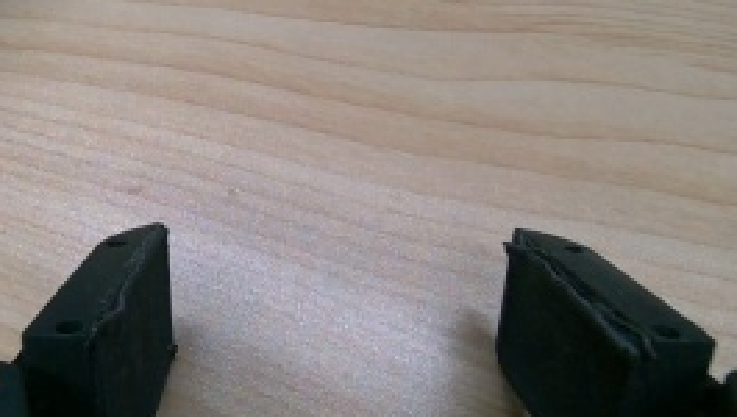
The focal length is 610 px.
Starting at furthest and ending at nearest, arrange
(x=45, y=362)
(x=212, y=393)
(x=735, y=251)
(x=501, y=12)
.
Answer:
(x=501, y=12)
(x=735, y=251)
(x=212, y=393)
(x=45, y=362)

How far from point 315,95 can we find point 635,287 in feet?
0.268

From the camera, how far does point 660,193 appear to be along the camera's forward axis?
0.134 meters

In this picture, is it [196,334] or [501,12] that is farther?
[501,12]

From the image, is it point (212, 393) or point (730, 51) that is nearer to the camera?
point (212, 393)

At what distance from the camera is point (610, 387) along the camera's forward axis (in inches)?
2.72

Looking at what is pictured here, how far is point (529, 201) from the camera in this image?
128mm

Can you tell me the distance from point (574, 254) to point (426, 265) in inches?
1.35

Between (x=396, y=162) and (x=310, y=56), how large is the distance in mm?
36

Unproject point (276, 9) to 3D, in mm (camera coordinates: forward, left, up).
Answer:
(152, 23, 49)

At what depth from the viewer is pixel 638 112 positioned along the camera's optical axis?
146 millimetres

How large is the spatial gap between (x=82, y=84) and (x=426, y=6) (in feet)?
0.282

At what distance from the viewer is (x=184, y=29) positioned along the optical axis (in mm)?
145

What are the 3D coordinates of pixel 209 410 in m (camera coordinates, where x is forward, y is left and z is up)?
(0.096, 0.026, -0.034)

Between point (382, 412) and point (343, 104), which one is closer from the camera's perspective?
point (382, 412)

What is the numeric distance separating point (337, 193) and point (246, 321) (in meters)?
0.033

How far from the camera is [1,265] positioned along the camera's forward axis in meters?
0.105

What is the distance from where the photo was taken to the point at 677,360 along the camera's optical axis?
66mm

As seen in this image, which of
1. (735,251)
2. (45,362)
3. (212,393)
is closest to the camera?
(45,362)

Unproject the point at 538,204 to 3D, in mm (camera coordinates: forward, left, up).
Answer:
(128, -34, 1)

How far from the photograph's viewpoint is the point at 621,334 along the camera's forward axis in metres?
0.070

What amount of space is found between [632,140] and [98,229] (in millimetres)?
114

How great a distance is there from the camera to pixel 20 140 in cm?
12.1
